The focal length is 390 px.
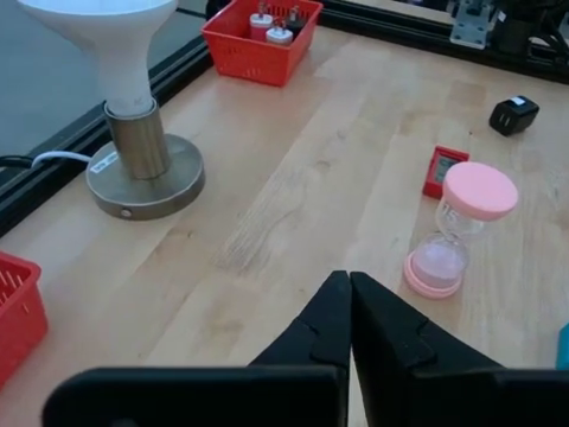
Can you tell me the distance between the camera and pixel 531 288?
28.8 centimetres

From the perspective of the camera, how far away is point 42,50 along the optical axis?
2318 mm

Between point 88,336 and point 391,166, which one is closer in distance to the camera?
point 88,336

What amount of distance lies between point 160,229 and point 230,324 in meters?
0.105

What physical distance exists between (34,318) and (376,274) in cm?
22.9

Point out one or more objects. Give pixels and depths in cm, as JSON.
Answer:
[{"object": "pink sand timer", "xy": [451, 231], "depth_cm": 24.1}]

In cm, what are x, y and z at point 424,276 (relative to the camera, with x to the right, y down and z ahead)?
(10.4, 4.7, 27.7)

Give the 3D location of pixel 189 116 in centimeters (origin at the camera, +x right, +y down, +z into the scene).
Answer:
(-10.4, -10.6, 43.0)

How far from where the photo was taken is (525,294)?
285 millimetres

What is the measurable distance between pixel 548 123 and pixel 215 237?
422 mm

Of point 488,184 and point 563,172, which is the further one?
point 563,172

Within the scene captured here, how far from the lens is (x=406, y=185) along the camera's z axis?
1.199ft

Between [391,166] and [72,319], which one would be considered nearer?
[72,319]

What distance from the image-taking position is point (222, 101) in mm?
453

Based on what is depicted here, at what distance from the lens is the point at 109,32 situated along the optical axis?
0.225 metres

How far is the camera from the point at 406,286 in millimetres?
289

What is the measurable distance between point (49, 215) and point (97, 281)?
0.281 feet

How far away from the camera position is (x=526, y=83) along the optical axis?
51.1 cm
